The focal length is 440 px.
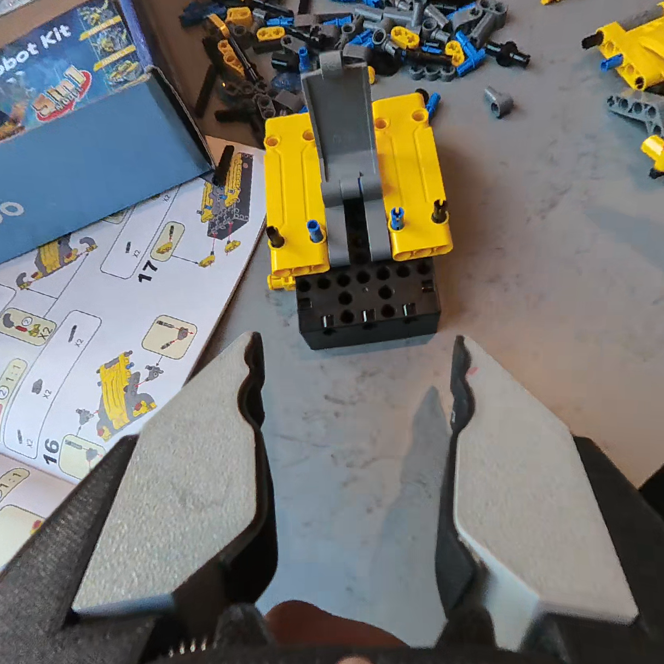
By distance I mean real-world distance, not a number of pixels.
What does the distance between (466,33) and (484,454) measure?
0.799 feet

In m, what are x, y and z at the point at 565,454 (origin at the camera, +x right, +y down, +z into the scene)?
(0.046, 0.025, 0.082)

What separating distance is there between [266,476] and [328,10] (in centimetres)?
27.6

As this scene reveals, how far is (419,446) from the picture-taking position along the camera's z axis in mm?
178

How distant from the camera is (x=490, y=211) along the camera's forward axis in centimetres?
20.9

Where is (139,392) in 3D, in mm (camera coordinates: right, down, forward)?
(-83, 28, 196)

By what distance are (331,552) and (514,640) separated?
0.120m

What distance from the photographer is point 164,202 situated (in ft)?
0.788

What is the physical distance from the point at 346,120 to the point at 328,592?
0.603ft

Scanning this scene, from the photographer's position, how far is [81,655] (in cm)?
5.4

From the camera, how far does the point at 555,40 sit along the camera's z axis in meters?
0.236

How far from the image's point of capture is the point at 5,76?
279 mm

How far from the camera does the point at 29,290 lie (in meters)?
0.230

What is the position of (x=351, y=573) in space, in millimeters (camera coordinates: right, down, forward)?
(8, 97, 165)

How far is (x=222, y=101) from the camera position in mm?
257

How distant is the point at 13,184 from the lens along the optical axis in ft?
0.670
